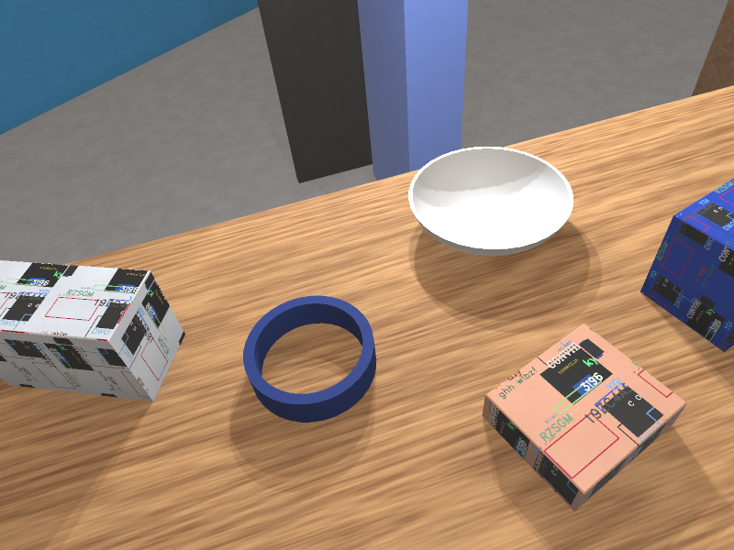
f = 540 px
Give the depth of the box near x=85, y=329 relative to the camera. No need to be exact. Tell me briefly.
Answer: Around 336 mm.
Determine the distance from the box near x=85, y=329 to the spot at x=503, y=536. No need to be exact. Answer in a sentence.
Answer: I get 278 mm.
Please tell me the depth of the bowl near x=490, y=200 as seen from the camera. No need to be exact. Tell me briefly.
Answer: Close to 493 mm.
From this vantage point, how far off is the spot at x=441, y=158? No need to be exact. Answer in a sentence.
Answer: That's 494 mm.
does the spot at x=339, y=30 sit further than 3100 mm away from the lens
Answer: No.
